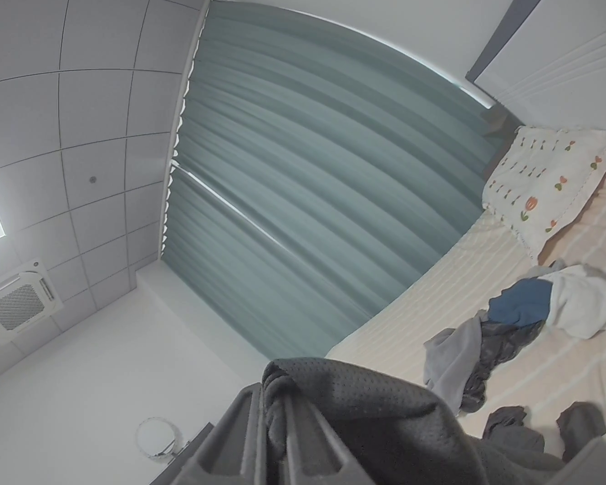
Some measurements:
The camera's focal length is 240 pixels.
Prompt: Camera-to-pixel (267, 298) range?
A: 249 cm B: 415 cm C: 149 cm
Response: A

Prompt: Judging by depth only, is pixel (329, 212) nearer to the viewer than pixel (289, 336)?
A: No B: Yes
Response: B

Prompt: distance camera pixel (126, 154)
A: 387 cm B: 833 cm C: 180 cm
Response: C

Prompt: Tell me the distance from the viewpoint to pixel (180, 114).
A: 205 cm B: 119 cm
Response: A

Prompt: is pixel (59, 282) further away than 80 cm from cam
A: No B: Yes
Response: B

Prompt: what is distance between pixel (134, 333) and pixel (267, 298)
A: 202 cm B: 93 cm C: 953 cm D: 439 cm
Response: A

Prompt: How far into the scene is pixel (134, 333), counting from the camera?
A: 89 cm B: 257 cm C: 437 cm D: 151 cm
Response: B

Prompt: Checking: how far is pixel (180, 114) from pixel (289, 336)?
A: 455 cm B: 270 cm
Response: B

